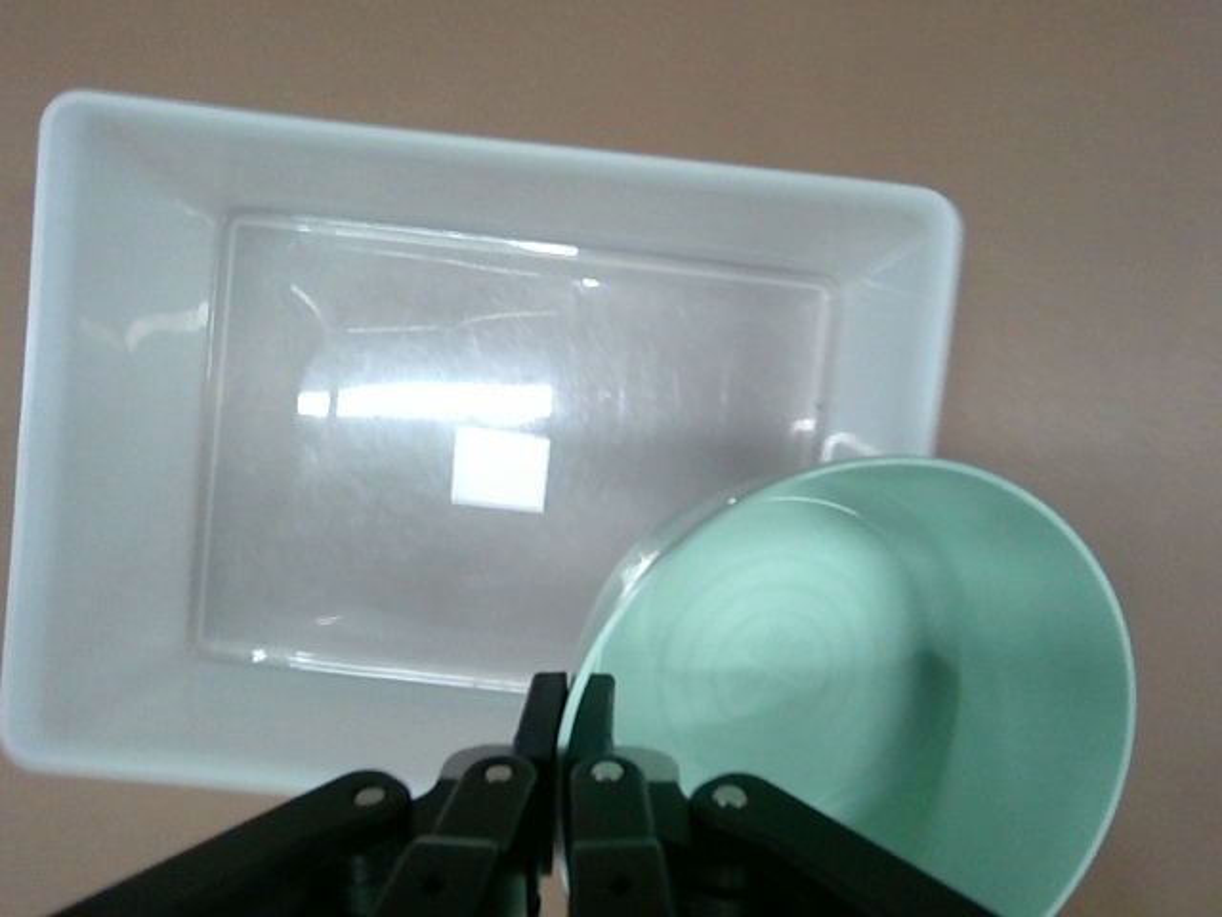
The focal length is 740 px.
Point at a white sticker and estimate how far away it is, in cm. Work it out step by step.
Pixel: (501, 469)
Endpoints: (453, 465), (546, 474)
Size in pixels = √((546 − 453)² + (474 − 465)²) = 93 px
Physical size ≈ 4.5 cm
Distance = focal length × physical size / size in pixels = 740 × 4.5 / 93 = 35.8 cm
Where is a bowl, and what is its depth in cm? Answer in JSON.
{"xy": [898, 669], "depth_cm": 19.7}
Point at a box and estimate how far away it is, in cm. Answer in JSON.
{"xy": [115, 383], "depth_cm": 29.2}
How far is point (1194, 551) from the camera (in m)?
0.367
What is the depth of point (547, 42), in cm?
34.7
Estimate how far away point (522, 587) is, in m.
0.362
